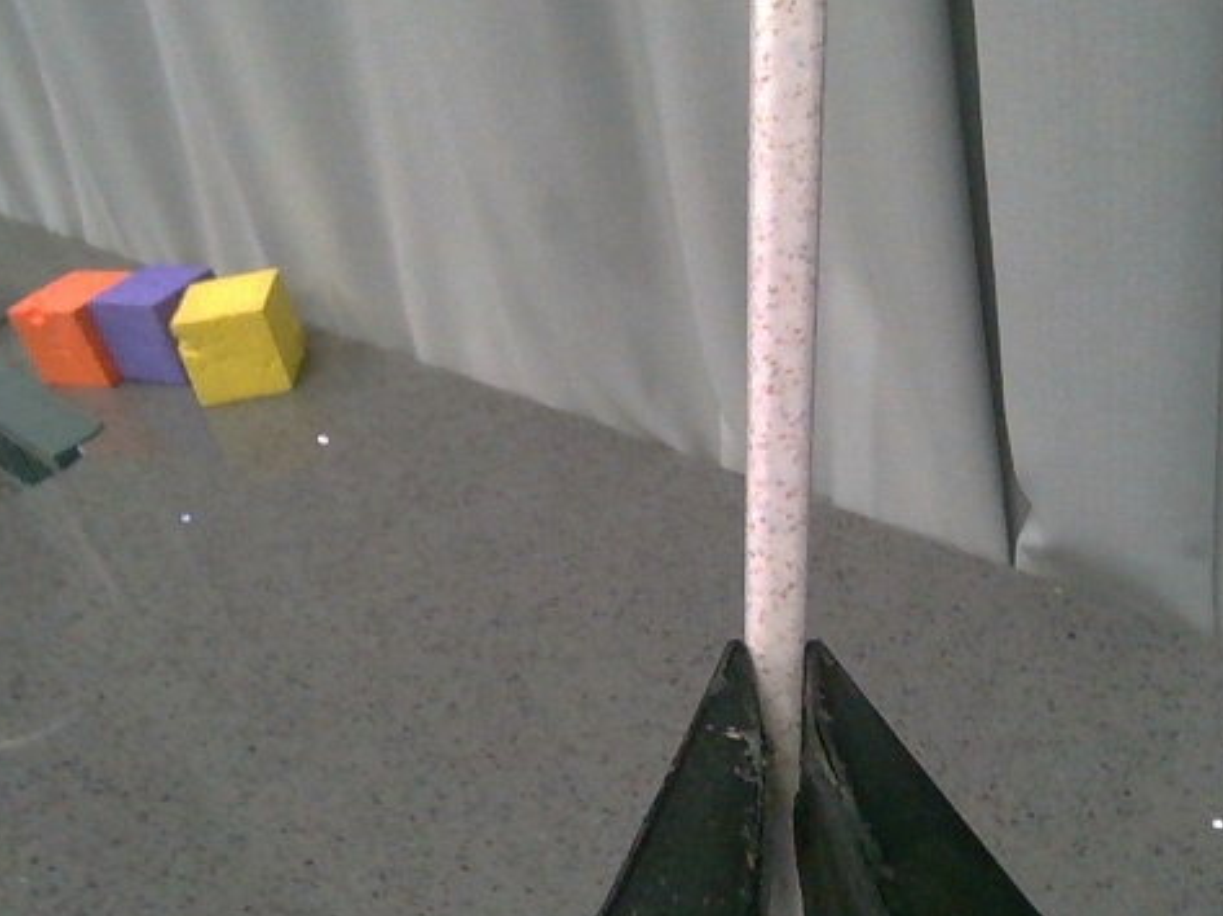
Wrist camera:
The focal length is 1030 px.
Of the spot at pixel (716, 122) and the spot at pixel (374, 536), the spot at pixel (374, 536) is lower.
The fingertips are 23.2 centimetres off the counter.
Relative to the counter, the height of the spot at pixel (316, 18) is 22.2 centimetres.
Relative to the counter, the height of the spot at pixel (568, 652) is 0.0 centimetres.
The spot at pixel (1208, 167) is 18.5 centimetres above the counter.
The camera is 30.5 centimetres above the counter.
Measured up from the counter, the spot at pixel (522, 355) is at 3.2 centimetres.
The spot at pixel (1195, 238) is 16.3 centimetres above the counter.
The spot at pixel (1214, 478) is 6.3 centimetres above the counter.
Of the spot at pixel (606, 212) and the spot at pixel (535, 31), the spot at pixel (606, 212) is lower.
